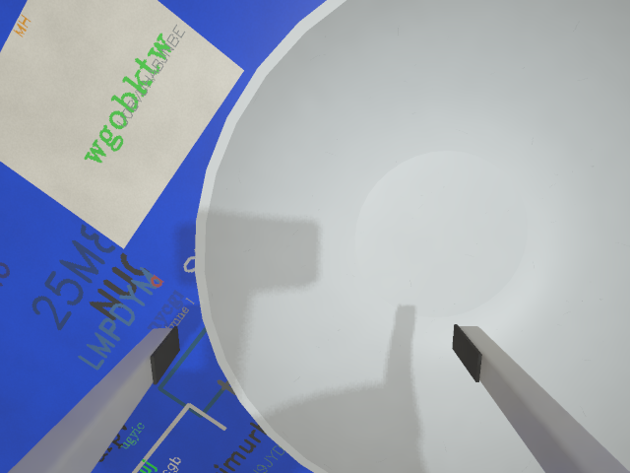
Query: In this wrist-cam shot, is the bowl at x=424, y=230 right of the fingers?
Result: Yes.
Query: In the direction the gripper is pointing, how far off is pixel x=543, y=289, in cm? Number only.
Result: 4.6
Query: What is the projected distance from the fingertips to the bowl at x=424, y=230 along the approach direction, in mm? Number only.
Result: 51
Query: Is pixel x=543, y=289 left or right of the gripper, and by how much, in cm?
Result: 10.1 right
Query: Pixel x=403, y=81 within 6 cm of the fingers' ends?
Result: No.
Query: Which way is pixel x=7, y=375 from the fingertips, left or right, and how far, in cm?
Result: 15.8 left
